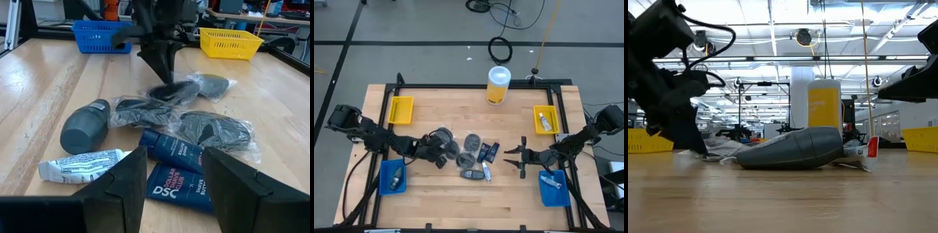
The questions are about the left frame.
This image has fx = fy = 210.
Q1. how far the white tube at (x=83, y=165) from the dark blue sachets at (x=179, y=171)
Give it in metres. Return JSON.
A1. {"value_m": 0.094}

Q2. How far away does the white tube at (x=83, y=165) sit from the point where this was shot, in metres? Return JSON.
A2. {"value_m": 0.199}

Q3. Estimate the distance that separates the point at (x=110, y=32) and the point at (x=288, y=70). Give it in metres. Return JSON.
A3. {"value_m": 0.465}

